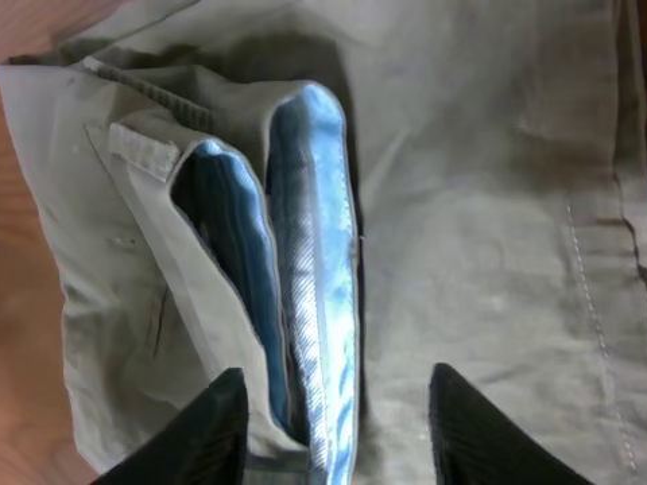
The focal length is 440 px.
**How far from the camera would you say the spot at pixel (186, 392) is?**
229 millimetres.

**Identify the one closer to the camera: the spot at pixel (485, 369) or the spot at pixel (68, 307).**
The spot at pixel (485, 369).

**How much distance separates the camera from the spot at pixel (144, 460)?**
59 millimetres.

**what is distance between the spot at pixel (379, 24) and the spot at pixel (186, 392)**
196 millimetres.

**How far is the spot at pixel (421, 128) from where the picture was taken?**
162 millimetres.

**Estimate how far from the lens the spot at pixel (379, 24) is.**
161 millimetres.

